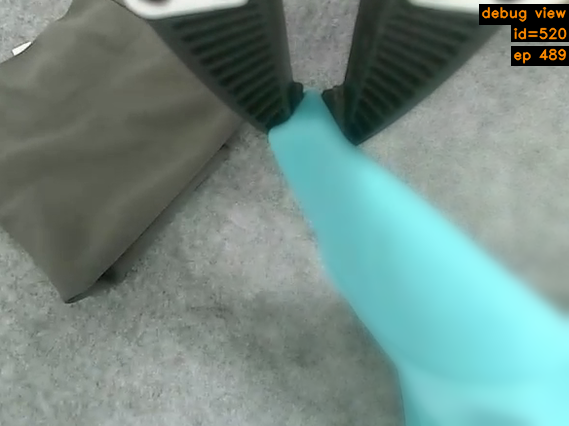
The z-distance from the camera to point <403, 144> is 259mm.
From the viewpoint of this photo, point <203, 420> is 236mm away.
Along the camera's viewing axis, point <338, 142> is 122mm out.
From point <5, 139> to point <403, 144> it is 241mm.
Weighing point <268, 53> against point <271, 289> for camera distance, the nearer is point <268, 53>.
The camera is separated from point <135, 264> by 261mm.
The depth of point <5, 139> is 269mm.
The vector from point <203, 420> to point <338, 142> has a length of 183mm.
